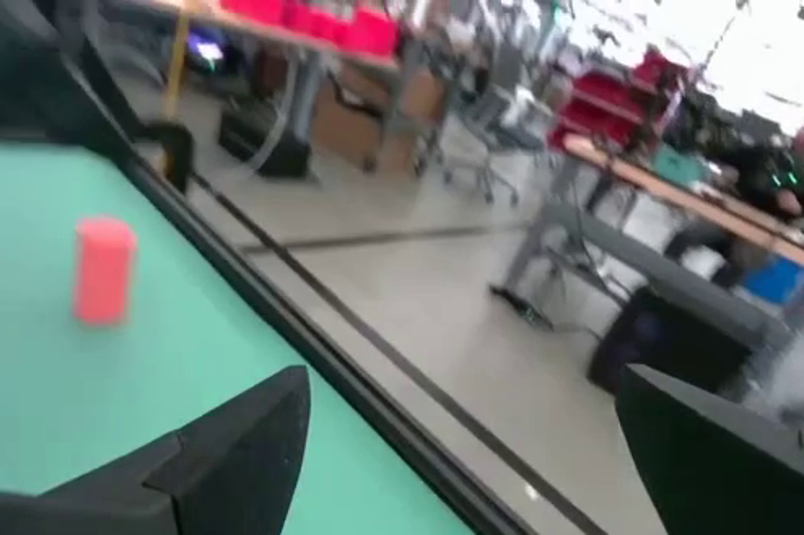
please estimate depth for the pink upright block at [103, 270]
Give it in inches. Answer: It's roughly 12.1 in from the lens.
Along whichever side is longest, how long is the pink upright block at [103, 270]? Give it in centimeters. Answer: Estimated 6.7 cm.
